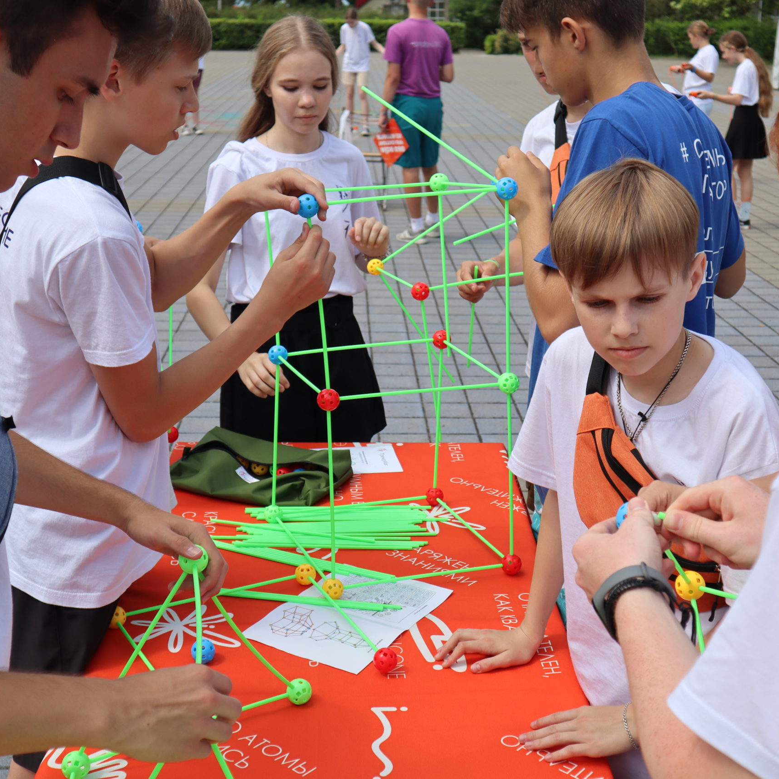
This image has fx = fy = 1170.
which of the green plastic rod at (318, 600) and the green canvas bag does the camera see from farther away The green canvas bag is further away.
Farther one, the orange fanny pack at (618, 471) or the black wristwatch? The orange fanny pack is farther.
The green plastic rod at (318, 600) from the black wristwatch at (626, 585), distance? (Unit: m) They're about 0.63 m apart.
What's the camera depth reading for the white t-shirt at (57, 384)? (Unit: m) The camera is 1.25 m from the white t-shirt at (57, 384).
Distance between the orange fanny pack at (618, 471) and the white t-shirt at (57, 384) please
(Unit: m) Roughly 0.60 m.
